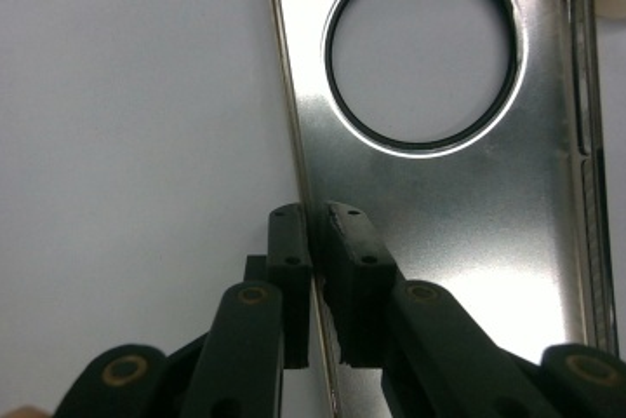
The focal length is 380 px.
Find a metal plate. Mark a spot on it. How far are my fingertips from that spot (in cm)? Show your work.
Where the fingertips would meet: at (315, 234), depth: about 11.4 cm
Metal plate: at (482, 201), depth: about 11.1 cm
Ahead = object depth - fingertip depth = 11.1 - 11.4 = -0.3 cm
Right of the fingertips: about 4.9 cm
Down from the fingertips: about -1.0 cm
Total distance = sqrt(ahead^2 + right^2 + down^2) = sqrt((-0.3)^2 + 4.9^2 + (-1.0)^2) = 5.0 cm
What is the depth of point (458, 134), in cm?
11.0
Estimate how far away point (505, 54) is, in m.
0.11
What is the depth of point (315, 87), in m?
0.11
